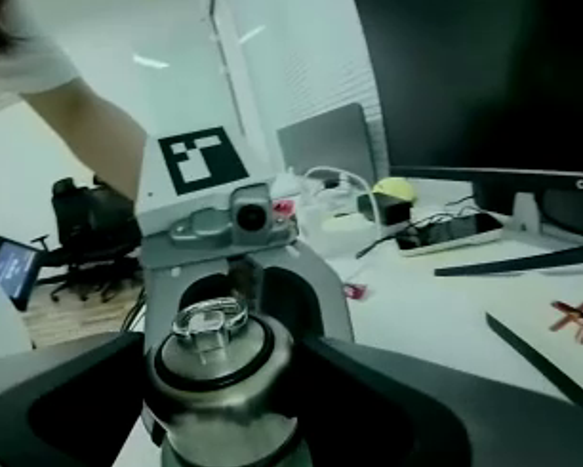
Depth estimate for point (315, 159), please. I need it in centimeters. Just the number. 107.0
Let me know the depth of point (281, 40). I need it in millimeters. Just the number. 1048
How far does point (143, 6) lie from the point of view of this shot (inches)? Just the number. 80.5
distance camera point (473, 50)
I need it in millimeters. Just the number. 258
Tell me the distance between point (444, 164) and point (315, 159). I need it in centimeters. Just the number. 74.5
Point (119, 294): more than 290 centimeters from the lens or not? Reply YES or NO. NO
